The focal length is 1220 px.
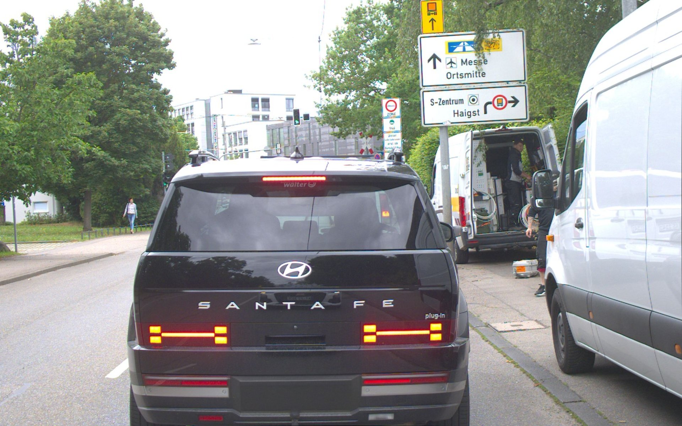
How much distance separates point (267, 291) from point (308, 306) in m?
0.46

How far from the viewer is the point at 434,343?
6.11 m

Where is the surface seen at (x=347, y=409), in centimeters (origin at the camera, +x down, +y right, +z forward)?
(98, 4, 600)

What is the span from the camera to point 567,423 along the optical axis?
26.8 ft

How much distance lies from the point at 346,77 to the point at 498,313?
4798cm

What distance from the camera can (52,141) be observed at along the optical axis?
122 ft

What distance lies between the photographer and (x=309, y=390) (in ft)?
19.7

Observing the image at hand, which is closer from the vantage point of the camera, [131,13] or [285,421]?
[285,421]

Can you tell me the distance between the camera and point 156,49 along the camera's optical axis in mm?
59556

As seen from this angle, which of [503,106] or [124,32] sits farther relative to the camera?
[124,32]

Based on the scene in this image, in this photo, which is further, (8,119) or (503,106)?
(8,119)

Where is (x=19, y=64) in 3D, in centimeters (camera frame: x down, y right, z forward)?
(-378, -844, 3214)

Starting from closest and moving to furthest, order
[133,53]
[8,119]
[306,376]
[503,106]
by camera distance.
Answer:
1. [306,376]
2. [503,106]
3. [8,119]
4. [133,53]

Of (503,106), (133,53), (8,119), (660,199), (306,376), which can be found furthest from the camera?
(133,53)

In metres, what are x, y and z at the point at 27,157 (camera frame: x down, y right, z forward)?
(-1.46, -8.83, 34.56)

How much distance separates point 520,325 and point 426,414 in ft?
25.3

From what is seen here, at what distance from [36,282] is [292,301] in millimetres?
20472

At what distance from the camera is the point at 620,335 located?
778 centimetres

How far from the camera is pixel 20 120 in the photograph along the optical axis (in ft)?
106

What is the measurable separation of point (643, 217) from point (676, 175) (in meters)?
0.78

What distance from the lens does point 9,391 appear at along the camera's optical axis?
952 centimetres

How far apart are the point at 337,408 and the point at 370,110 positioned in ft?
184

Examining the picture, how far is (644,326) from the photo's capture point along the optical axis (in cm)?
709
